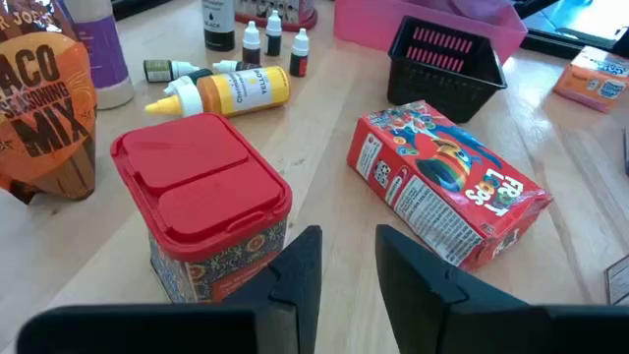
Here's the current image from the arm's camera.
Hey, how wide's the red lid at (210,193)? about 1.9 inches
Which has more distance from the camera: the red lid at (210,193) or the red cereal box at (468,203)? the red cereal box
